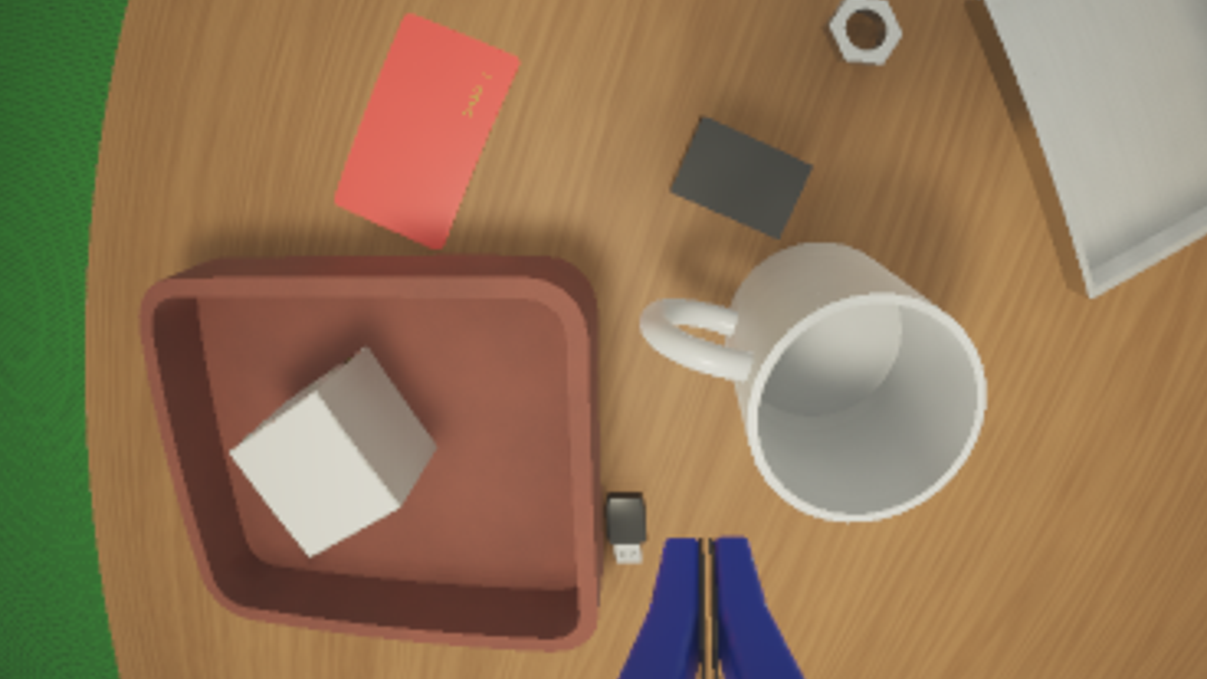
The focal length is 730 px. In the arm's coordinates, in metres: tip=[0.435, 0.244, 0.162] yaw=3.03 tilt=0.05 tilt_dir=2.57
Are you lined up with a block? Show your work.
Block: pixel (739, 178)
Spot straight below the gripper: (683, 324)
Error right in the image ≈ 0.021 m
Error up in the image ≈ 0.062 m
Image right, in the arm's axes = (cos(yaw), sin(yaw)) = (cos(3.03), sin(3.03)) = (-0.994, 0.111)
Image up, in the arm's axes = (-sin(yaw), cos(yaw)) = (-0.111, -0.994)
Move = error right × image right + error up × image up = 0.021 × (-0.994, 0.111) + 0.062 × (-0.111, -0.994) = (-0.028, -0.059) m
New position = tip + move = (0.435, 0.244) + (-0.028, -0.059) = (0.407, 0.185) m
Length of the move = √((-0.028)² + (-0.059)²) = 0.065 m
Lined up (within 0.02 m)? 0.065 ≥ 0.02, so no
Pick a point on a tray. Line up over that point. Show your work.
Tray: pixel (464, 391)
Spot straight below the gripper: (683, 324)
Error right in the image ≈ -0.097 m
Error up in the image ≈ -0.027 m
Image right, in the arm's axes = (cos(yaw), sin(yaw)) = (cos(3.03), sin(3.03)) = (-0.994, 0.111)
Image up, in the arm's axes = (-sin(yaw), cos(yaw)) = (-0.111, -0.994)
Move = error right × image right + error up × image up = -0.097 × (-0.994, 0.111) + (-0.027) × (-0.111, -0.994) = (0.099, 0.016) m
New position = tip + move = (0.435, 0.244) + (0.099, 0.016) = (0.534, 0.260) m
Length of the move = √(0.099² + 0.016²) = 0.100 m
Lined up before the move (within 0.02 m)? 0.100 ≥ 0.02, so no
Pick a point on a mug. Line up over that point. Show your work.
Mug: pixel (841, 382)
Spot straight below the gripper: (683, 324)
Error right in the image ≈ 0.067 m
Error up in the image ≈ -0.028 m
Image right, in the arm's axes = (cos(yaw), sin(yaw)) = (cos(3.03), sin(3.03)) = (-0.994, 0.111)
Image up, in the arm's axes = (-sin(yaw), cos(yaw)) = (-0.111, -0.994)
Move = error right × image right + error up × image up = 0.067 × (-0.994, 0.111) + (-0.028) × (-0.111, -0.994) = (-0.063, 0.035) m
New position = tip + move = (0.435, 0.244) + (-0.063, 0.035) = (0.372, 0.279) m
Length of the move = √((-0.063)² + 0.035²) = 0.072 m
Lined up before the move (within 0.02 m)? 0.072 ≥ 0.02, so no
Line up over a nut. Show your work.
Nut: pixel (880, 27)
Spot straight below the gripper: (683, 324)
Error right in the image ≈ 0.080 m
Error up in the image ≈ 0.122 m
Image right, in the arm's axes = (cos(yaw), sin(yaw)) = (cos(3.03), sin(3.03)) = (-0.994, 0.111)
Image up, in the arm's axes = (-sin(yaw), cos(yaw)) = (-0.111, -0.994)
Move = error right × image right + error up × image up = 0.080 × (-0.994, 0.111) + 0.122 × (-0.111, -0.994) = (-0.093, -0.112) m
New position = tip + move = (0.435, 0.244) + (-0.093, -0.112) = (0.342, 0.132) m
Length of the move = √((-0.093)² + (-0.112)²) = 0.146 m
Lined up before the move (within 0.02 m)? 0.146 ≥ 0.02, so no
